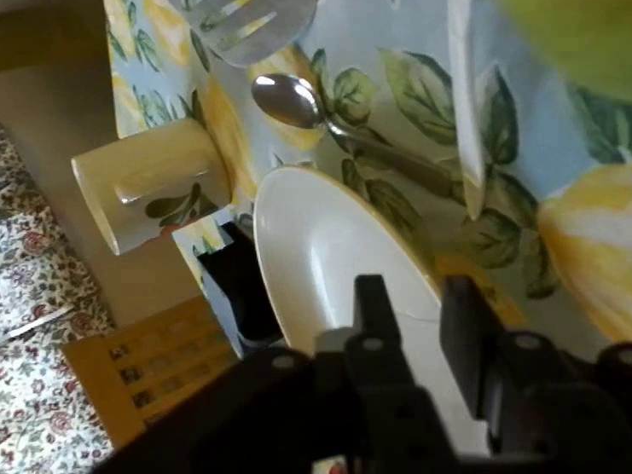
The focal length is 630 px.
### How far is the spot at (x=370, y=55) from me, looking through this camera? Answer in a sentence.
The photo places the spot at (x=370, y=55) at a depth of 0.26 m.

### How far is the spot at (x=86, y=433) from me, looking through this camera? Answer in a sentence.
The photo places the spot at (x=86, y=433) at a depth of 1.48 m.

### How far is the spot at (x=534, y=380) from me, looking through this camera? Answer in a sentence.
The photo places the spot at (x=534, y=380) at a depth of 0.11 m.

